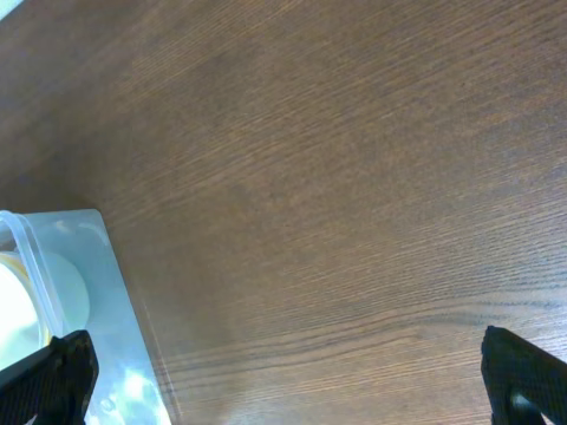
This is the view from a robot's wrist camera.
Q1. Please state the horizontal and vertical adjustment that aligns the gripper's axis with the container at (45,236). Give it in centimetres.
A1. Aligning the claw with the container at (45,236) in the gripper frame takes 19.6 centimetres to the left and 7.9 centimetres down.

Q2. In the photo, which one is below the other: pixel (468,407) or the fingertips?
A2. Pixel (468,407) appears below the fingertips in the photo.

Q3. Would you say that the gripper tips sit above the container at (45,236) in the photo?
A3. No.

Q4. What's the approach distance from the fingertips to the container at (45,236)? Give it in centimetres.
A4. Depth-wise, along the approach, the container at (45,236) lies in front of the fingers by 20.5 centimetres.

